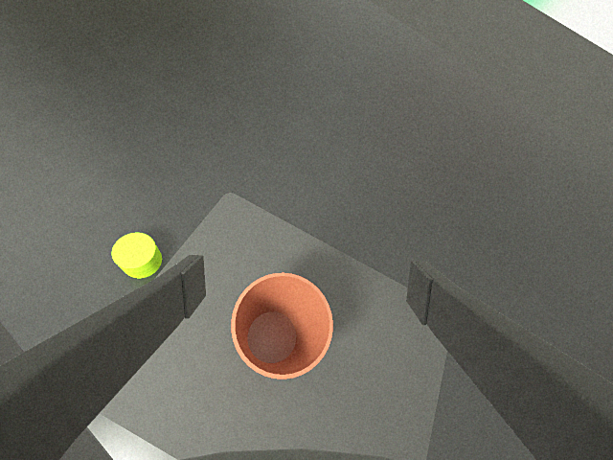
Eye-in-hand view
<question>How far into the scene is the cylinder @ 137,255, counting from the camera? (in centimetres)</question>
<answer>29.7 centimetres</answer>
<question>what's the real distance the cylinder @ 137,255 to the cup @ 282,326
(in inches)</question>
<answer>6.6 inches</answer>
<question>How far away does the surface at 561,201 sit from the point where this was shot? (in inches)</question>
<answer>20.9 inches</answer>
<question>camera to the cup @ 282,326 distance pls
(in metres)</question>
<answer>0.320 metres</answer>
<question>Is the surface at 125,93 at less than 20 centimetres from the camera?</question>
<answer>no</answer>
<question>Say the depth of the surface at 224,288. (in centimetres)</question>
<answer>32.9 centimetres</answer>
